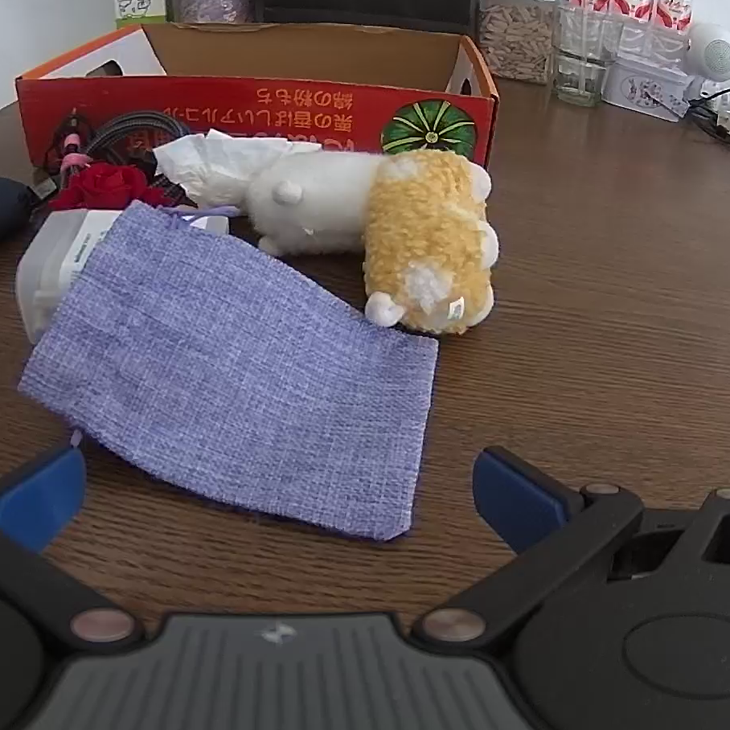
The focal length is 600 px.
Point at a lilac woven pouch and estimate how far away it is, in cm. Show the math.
Pixel: (236, 371)
Edge pixels: (67, 291), (419, 473)
Size in pixels = sqrt((419 - 67)**2 + (473 - 291)**2) = 396 px
True size ~ 13.7 cm
Depth = focal length * true size / size in pixels = 600 * 13.7 / 396 = 20.8 cm
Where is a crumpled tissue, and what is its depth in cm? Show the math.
Pixel: (212, 162)
Edge pixels: (230, 206), (238, 137)
Size in pixels = sqrt((238 - 230)**2 + (206 - 137)**2) = 69 px
True size ~ 3.6 cm
Depth = focal length * true size / size in pixels = 600 * 3.6 / 69 = 31.3 cm
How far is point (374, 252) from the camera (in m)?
0.247
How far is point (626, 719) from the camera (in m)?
0.037
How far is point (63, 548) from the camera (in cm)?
17.2
